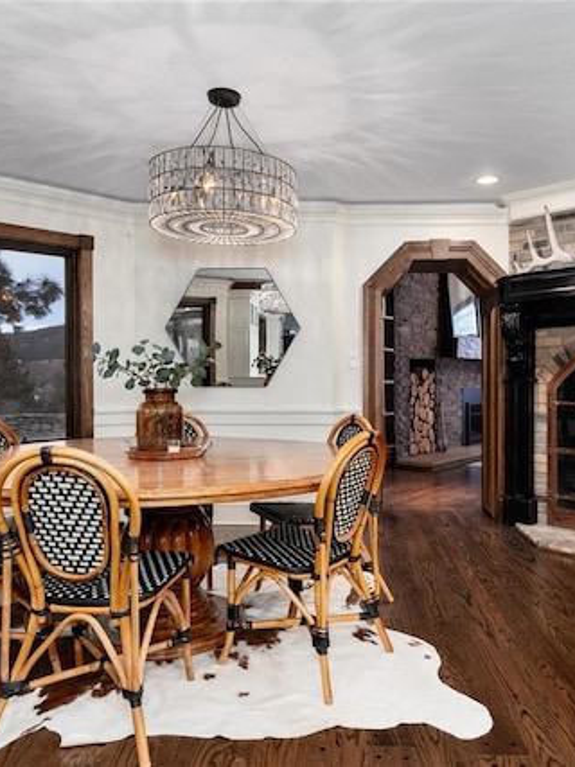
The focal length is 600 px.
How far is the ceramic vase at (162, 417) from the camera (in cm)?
269.3
